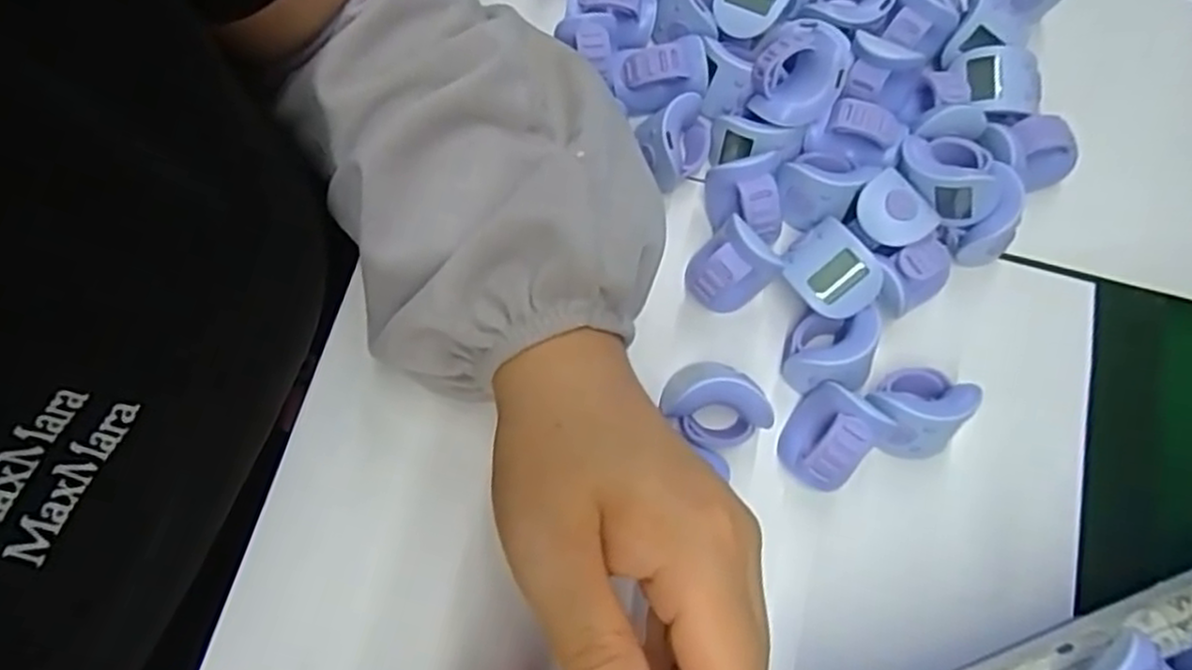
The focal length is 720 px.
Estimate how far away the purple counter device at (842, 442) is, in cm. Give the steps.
Edges: (863, 398), (795, 478)
Physical span: about 4.0 cm
Span in the image = sqrt((863 - 795)^2 + (478 - 398)^2) = 105 px
Depth = focal length * physical span / span in the image = 720 * 4.0 / 105 = 27.4 cm
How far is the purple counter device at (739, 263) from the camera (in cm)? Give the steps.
Edges: (760, 238), (698, 303)
Physical span: about 3.7 cm
Span in the image = sqrt((760 - 698)^2 + (303 - 238)^2) = 90 px
Depth = focal length * physical span / span in the image = 720 * 3.7 / 90 = 29.6 cm
